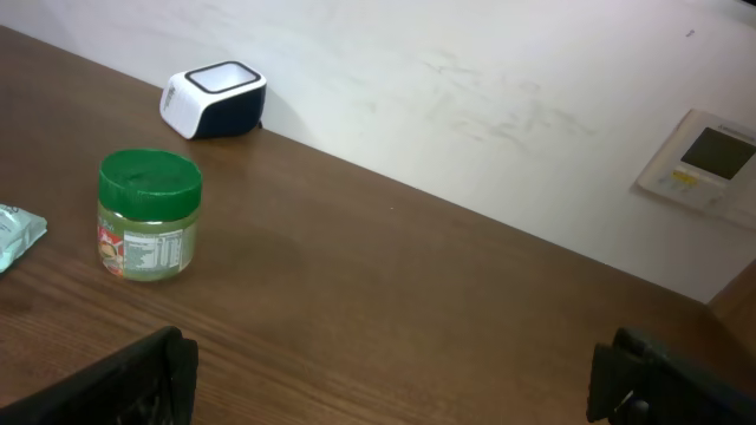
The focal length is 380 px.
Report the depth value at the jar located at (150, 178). 267 mm.
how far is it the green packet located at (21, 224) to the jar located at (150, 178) 97 mm.
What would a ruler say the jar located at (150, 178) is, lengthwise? 99 mm.
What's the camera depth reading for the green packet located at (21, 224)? 267 mm.
